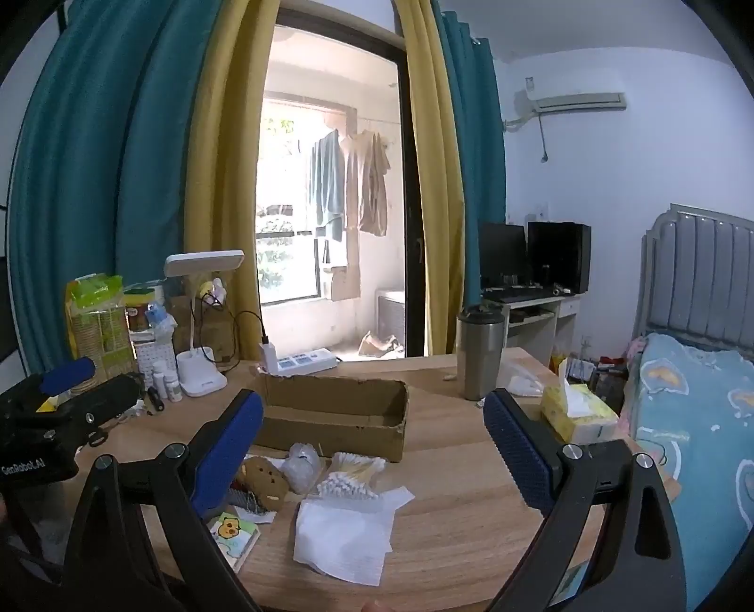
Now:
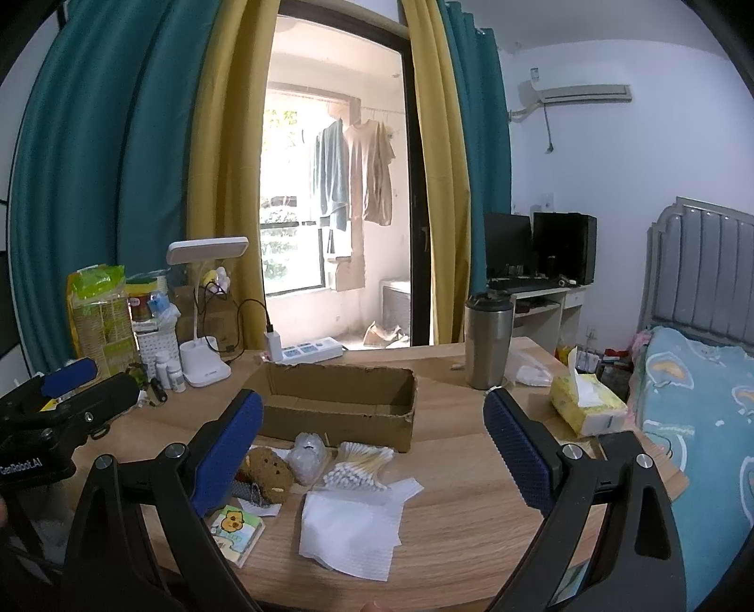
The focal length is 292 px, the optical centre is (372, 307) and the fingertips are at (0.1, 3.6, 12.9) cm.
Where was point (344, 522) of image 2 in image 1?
[337, 529]
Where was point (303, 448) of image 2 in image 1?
[298, 458]
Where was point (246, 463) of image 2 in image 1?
[242, 472]
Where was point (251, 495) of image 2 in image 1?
[247, 502]
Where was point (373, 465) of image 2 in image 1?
[366, 474]
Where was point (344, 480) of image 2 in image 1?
[337, 489]
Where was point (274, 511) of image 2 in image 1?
[269, 518]
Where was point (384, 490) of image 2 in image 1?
[376, 498]
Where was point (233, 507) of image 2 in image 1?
[230, 514]
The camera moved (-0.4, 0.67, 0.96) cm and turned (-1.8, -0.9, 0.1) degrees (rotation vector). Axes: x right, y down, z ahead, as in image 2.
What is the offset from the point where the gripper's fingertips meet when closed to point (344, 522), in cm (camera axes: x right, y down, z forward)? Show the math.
Same point in image 1: (337, 529)
Lens distortion: too large to triangulate
Estimated depth ≈ 23.7 cm
Right of the camera ≈ -2.9 cm
Down from the camera ≈ 22.0 cm
Offset = (right, down, depth) - fingertips = (-2.9, 22.0, 23.7) - (0.1, 3.6, 12.9) = (-3.0, 18.4, 10.8) cm
Would closing now pinch that exact spot? no
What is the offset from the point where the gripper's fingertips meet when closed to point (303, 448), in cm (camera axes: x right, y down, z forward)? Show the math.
Same point in image 1: (298, 458)
Lens distortion: too large to triangulate
Estimated depth ≈ 31.0 cm
Right of the camera ≈ -8.2 cm
Down from the camera ≈ 16.8 cm
Offset = (right, down, depth) - fingertips = (-8.2, 16.8, 31.0) - (0.1, 3.6, 12.9) = (-8.3, 13.2, 18.1) cm
Would closing now pinch that exact spot? no
